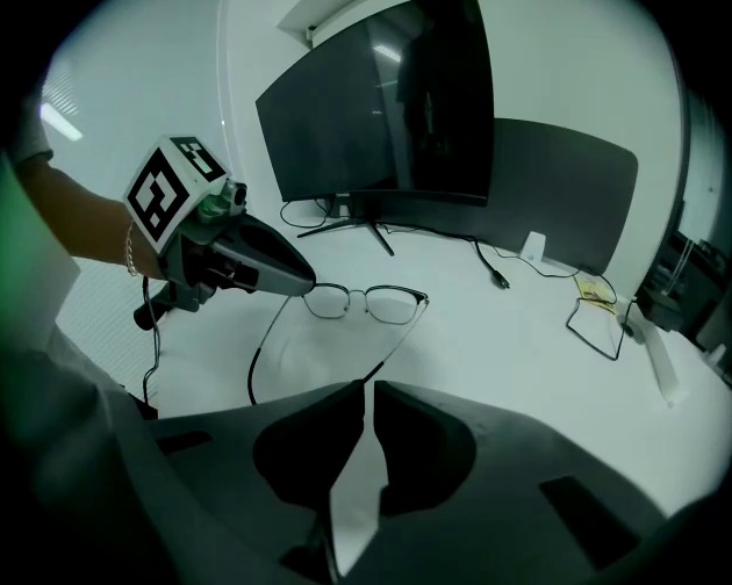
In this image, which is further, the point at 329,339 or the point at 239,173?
the point at 239,173

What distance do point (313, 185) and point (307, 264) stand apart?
0.372 meters

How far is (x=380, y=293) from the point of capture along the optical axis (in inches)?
9.94

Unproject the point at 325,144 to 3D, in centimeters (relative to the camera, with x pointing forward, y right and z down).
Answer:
(33.6, -9.4, -34.6)

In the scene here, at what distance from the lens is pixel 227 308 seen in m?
0.270

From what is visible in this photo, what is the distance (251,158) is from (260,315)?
76.0cm

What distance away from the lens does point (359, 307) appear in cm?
23.5

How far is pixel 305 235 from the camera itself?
0.515 m

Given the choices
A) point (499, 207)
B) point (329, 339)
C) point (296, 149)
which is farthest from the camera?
point (296, 149)

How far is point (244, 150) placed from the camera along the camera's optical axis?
1.749 feet

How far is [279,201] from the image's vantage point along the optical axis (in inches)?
28.09

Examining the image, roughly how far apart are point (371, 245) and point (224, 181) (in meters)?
0.304

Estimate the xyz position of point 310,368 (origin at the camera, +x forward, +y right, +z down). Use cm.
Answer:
(16.7, -5.6, 7.7)

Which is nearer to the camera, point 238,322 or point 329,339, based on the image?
point 329,339

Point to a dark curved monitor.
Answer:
[388, 112]

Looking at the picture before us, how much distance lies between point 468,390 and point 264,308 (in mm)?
287

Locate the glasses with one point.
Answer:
(394,307)

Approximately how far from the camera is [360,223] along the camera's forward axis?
1.720ft

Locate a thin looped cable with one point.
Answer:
[597, 332]

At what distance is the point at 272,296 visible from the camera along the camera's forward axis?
28.0 cm
